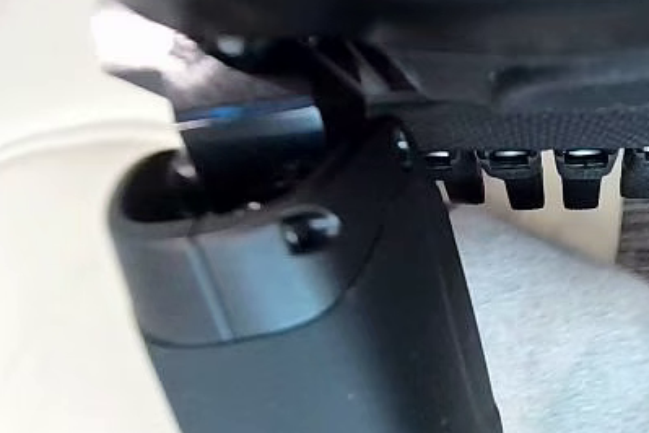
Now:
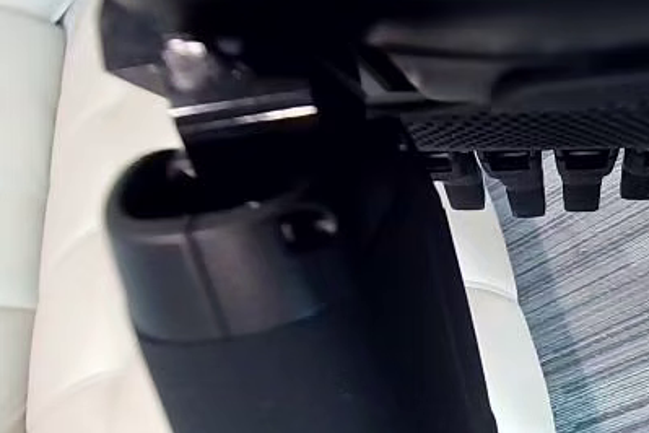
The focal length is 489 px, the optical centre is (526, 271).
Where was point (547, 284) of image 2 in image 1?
hidden
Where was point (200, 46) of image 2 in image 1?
moved
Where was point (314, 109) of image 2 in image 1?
on the gripper
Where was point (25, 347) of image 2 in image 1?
out of view
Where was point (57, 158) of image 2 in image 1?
out of view
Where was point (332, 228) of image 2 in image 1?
on the gripper
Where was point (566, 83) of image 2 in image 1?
on the gripper
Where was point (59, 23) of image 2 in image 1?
out of view
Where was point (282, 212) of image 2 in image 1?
on the gripper
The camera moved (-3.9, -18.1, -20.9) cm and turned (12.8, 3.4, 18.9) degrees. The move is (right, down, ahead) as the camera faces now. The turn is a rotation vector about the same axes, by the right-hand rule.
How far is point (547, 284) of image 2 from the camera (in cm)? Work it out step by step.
Match in image 1: hidden, so can't triangulate
Estimated depth ≈ 80.9 cm
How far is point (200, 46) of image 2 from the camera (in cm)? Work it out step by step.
Match in image 1: it moved, so can't triangulate
Estimated depth ≈ 5.0 cm
